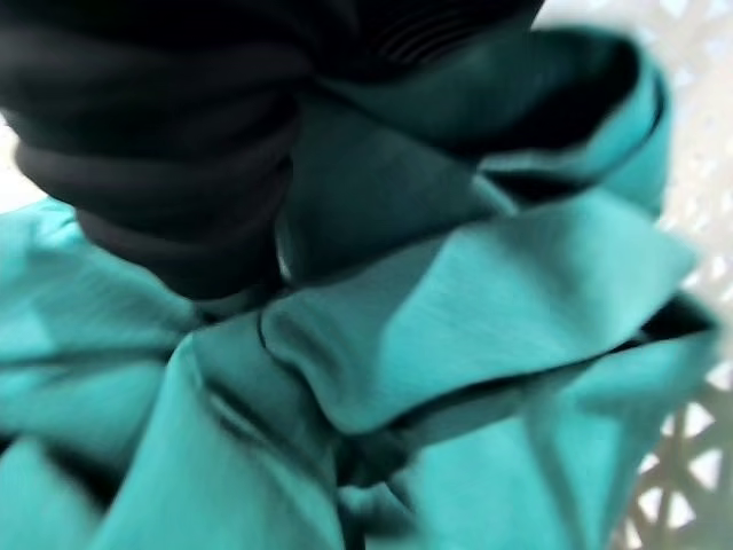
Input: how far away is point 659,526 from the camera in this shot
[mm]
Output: ~99 mm.
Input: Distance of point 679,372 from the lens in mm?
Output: ~68 mm.
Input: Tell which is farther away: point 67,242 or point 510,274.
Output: Point 67,242.
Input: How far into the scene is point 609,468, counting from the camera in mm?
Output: ~65 mm.
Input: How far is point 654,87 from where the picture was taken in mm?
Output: ~71 mm.
